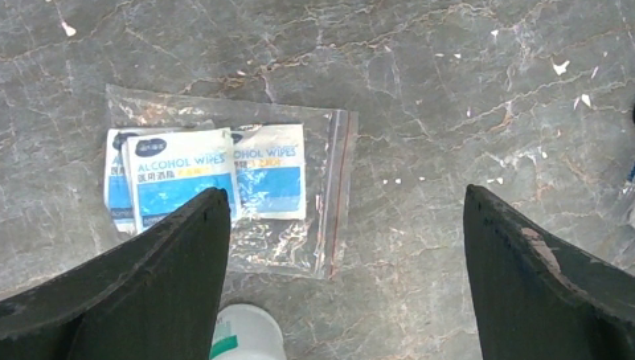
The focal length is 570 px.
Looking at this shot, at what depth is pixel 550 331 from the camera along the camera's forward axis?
0.275 feet

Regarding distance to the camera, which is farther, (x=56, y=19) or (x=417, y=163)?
(x=417, y=163)

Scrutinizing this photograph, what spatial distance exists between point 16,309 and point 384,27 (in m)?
0.258

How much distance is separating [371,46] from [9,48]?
0.179 metres

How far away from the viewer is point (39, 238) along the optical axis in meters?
0.290

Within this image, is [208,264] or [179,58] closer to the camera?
[208,264]

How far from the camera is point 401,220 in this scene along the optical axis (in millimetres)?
318

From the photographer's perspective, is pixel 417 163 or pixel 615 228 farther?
pixel 615 228

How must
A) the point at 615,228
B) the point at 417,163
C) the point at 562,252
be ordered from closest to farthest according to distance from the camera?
the point at 562,252
the point at 417,163
the point at 615,228

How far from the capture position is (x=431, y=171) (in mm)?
317

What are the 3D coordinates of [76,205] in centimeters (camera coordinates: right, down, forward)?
(-11.9, 1.2, 29.1)

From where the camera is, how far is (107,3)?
28.2 centimetres

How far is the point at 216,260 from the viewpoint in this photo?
13.6 cm

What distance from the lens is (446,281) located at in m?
0.326

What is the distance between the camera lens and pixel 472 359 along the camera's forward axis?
1.094 ft

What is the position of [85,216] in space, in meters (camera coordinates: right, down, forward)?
(-0.115, 0.017, 0.292)

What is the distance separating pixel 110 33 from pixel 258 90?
0.078 metres

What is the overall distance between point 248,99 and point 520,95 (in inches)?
6.09

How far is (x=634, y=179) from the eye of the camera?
0.334 metres

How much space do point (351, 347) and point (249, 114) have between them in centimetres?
13.8

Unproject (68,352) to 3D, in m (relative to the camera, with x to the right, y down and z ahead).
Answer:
(-0.028, 0.019, 0.068)

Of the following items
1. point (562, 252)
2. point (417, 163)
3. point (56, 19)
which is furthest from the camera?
point (417, 163)

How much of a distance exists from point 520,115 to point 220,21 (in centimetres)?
17.6
